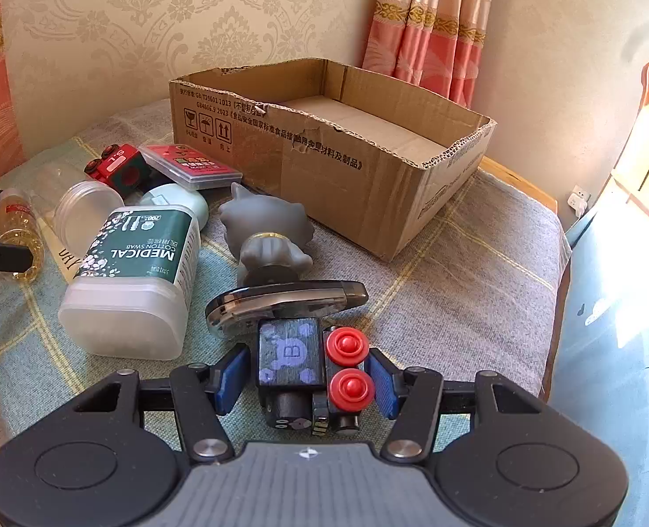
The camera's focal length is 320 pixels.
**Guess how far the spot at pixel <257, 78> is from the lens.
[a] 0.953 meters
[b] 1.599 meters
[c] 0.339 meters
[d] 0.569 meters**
[c] 0.339 meters

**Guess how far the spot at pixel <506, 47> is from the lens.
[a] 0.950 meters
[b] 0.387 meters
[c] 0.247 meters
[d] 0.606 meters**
[a] 0.950 meters

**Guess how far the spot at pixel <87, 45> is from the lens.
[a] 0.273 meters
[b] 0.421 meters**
[a] 0.273 meters

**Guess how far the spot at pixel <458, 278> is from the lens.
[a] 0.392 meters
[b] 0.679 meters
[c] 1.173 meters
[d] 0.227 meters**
[d] 0.227 meters

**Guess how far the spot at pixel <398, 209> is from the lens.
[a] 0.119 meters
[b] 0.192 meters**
[b] 0.192 meters

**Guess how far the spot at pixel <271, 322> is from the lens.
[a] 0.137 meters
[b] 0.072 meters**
[a] 0.137 meters

